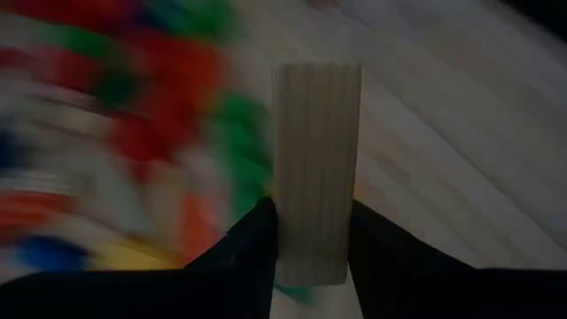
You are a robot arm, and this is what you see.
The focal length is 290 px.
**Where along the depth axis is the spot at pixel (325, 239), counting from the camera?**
Approximately 93 millimeters.

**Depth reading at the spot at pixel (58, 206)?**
Approximately 301 millimeters.

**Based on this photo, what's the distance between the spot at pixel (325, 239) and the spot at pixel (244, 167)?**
Approximately 186 millimeters.

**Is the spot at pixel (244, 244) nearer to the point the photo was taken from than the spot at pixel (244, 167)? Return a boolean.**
True

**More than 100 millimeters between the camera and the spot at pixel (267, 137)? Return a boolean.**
True

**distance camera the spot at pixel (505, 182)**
Approximately 229 millimeters.

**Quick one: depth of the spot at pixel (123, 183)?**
Approximately 298 millimeters.

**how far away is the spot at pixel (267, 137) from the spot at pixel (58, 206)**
Approximately 237 millimeters.

